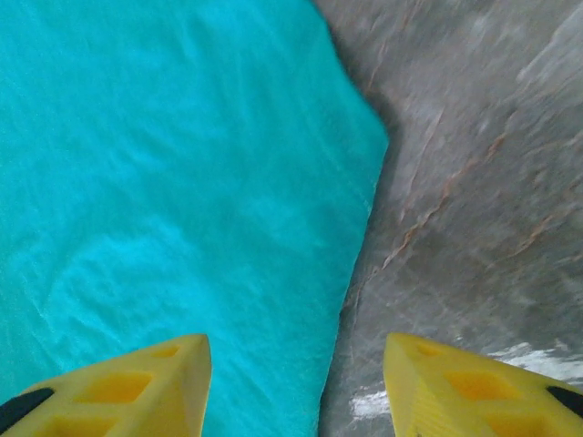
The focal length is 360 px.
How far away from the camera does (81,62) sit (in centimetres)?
18.5

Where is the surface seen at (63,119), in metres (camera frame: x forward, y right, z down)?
(0.204, -0.134, -0.055)

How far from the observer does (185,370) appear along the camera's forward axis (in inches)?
2.92

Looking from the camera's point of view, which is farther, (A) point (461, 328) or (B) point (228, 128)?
(B) point (228, 128)

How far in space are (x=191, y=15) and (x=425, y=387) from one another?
15.2cm

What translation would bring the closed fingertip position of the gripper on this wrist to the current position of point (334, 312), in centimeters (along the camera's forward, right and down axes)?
(3.9, 1.4, 0.1)

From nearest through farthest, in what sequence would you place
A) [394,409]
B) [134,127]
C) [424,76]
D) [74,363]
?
1. [394,409]
2. [424,76]
3. [134,127]
4. [74,363]

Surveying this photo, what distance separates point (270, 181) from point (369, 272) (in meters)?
0.050

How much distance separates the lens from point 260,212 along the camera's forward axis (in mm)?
140

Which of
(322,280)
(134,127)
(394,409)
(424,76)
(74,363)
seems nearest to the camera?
(394,409)

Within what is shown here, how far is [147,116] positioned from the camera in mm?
167

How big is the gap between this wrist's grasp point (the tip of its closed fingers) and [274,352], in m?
0.061

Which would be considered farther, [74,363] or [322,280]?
[74,363]

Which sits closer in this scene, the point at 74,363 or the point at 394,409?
the point at 394,409

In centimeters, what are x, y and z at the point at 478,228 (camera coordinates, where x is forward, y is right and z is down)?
(10.6, 5.5, 0.4)

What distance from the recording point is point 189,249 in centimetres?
16.5

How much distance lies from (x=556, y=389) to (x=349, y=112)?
0.087 metres

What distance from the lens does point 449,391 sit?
0.062 m

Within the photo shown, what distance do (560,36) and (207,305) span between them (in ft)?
0.518

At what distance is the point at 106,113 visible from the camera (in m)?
0.183

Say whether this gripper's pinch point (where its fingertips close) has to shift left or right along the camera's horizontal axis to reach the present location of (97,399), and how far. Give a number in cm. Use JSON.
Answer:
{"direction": "left", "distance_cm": 3.8}

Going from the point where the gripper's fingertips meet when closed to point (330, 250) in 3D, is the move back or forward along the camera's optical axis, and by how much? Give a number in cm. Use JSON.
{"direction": "forward", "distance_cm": 3.4}

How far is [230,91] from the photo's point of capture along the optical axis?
0.461ft

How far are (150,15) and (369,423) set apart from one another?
19.4 centimetres

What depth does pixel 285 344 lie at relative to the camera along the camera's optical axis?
0.145 metres

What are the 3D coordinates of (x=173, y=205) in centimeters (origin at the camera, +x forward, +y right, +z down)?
(16.7, -5.7, -0.5)

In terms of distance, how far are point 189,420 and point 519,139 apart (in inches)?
4.28
